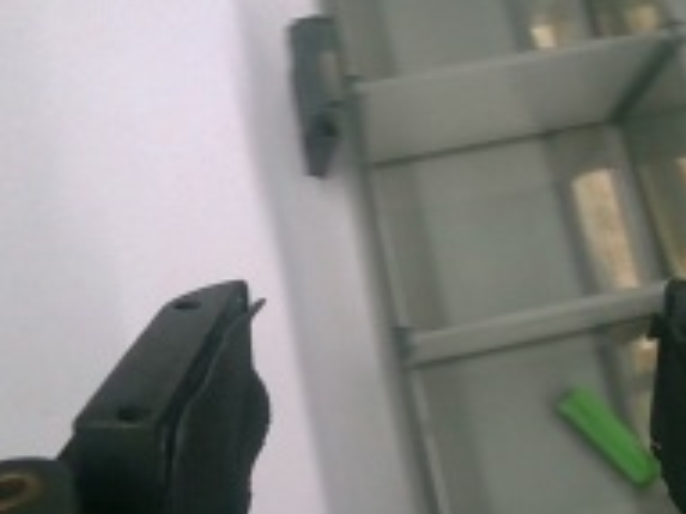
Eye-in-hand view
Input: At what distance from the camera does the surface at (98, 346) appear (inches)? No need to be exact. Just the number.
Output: 7
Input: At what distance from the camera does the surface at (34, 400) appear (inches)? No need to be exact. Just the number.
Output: 7
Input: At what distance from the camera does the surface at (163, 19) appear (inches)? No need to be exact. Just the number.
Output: 8
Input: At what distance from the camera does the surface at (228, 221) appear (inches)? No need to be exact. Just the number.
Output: 7
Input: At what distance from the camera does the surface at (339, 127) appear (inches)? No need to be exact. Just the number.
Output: 6
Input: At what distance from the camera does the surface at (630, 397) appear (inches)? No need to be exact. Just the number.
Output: 7
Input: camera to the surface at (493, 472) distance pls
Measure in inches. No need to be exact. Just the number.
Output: 7
